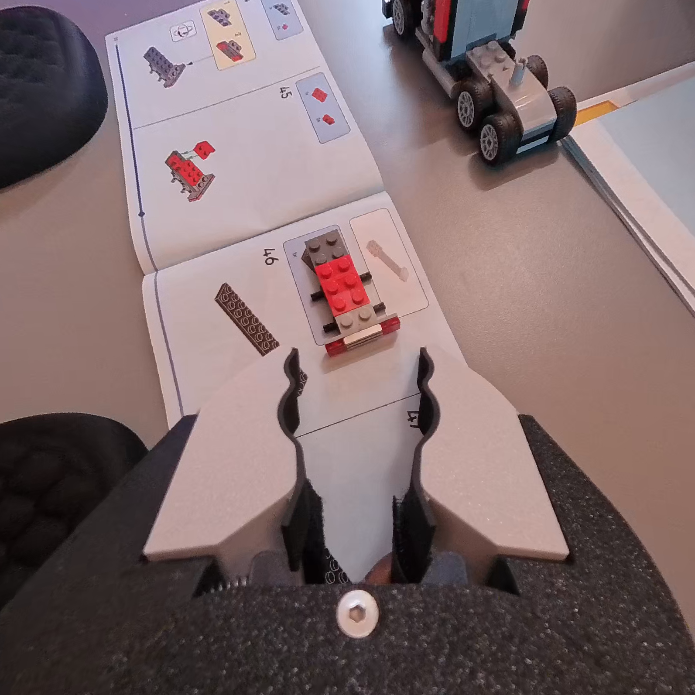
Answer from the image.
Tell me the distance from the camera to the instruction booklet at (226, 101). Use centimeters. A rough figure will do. 22 cm
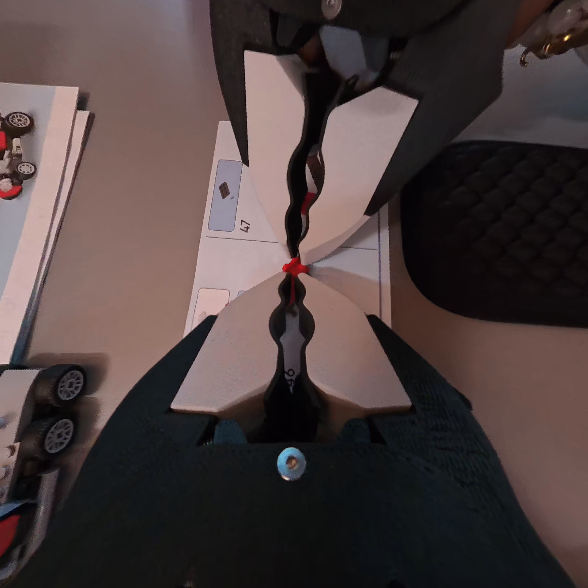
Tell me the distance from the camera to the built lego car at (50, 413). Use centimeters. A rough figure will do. 13 cm
